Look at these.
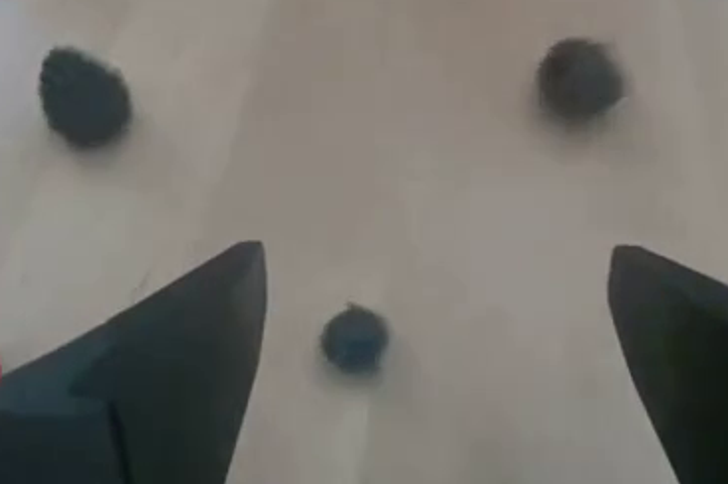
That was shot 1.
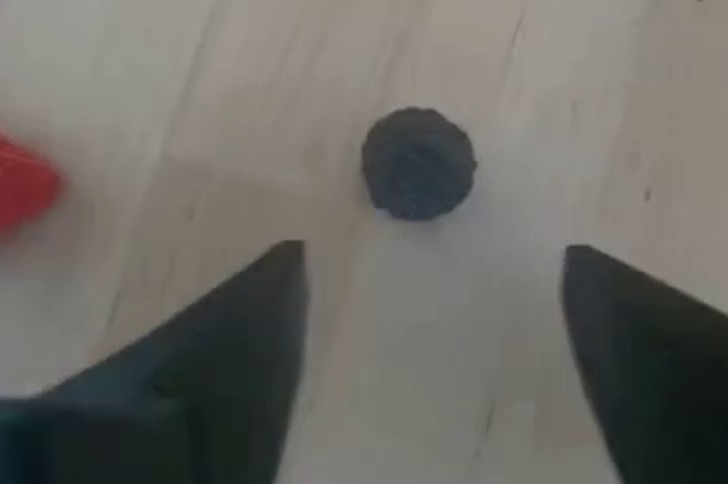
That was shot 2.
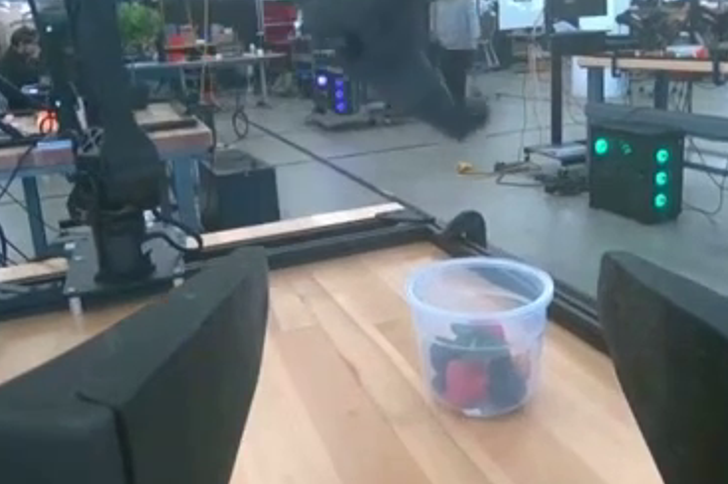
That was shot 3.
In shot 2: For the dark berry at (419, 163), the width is 0.022 metres.
